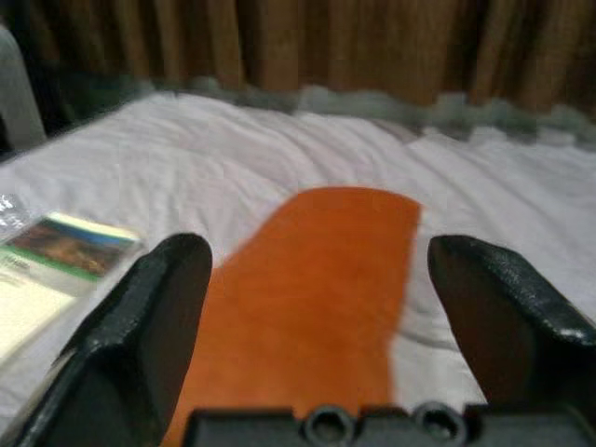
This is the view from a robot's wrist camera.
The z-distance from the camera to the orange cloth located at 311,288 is 33.8 cm.
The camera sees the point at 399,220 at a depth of 51.0 cm.
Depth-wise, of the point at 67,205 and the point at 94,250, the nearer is the point at 94,250.
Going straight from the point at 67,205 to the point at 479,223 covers 74.2 cm.
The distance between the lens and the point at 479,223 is 65.6 cm.
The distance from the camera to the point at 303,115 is 110.3 cm.
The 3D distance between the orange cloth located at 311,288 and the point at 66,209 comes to 56.1 cm.
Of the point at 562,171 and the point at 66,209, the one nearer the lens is the point at 66,209.
